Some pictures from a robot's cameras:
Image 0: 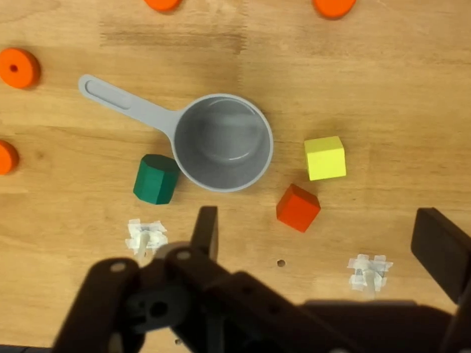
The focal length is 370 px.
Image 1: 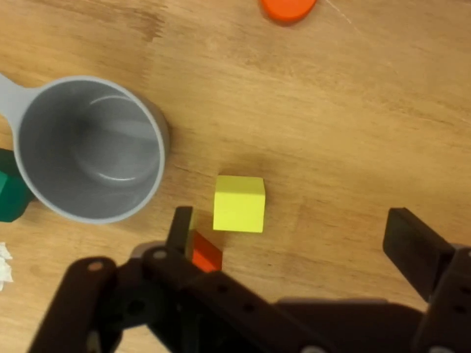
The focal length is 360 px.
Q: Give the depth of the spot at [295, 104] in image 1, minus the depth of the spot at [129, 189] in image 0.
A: -14.0 centimeters.
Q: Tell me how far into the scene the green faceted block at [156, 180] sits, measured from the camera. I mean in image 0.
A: 34.8 centimeters.
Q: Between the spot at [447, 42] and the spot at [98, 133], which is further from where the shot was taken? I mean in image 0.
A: The spot at [98, 133].
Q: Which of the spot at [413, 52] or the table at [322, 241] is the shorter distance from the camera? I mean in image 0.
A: The spot at [413, 52].
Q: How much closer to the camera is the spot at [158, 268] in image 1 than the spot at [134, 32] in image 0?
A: 23.2 centimeters.
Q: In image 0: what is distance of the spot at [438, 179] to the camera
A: 36.6 centimeters.
